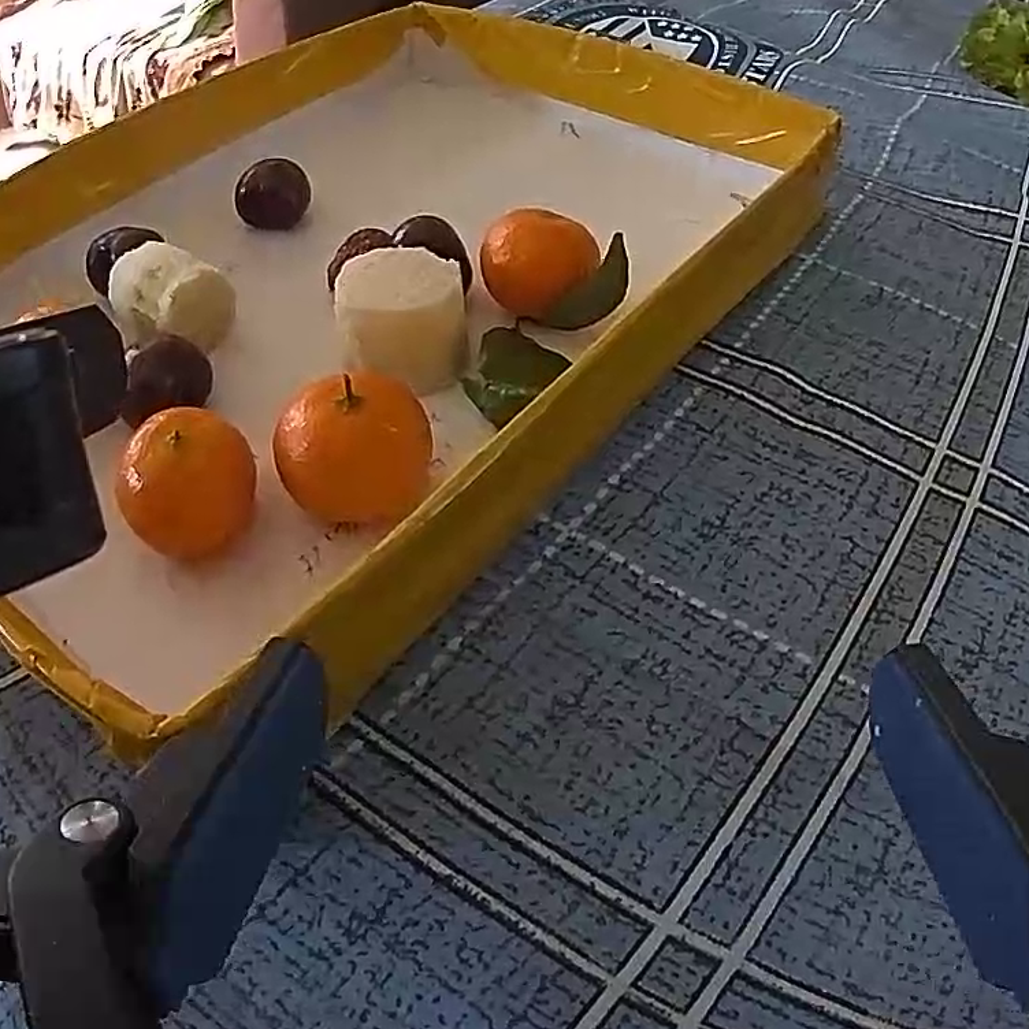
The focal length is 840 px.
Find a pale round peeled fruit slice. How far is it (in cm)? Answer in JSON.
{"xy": [398, 298], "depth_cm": 21.6}
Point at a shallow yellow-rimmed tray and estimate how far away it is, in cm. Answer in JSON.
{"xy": [467, 119], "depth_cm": 36.2}
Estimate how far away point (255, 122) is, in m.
0.334
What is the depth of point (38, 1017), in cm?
4.2
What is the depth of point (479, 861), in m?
0.144
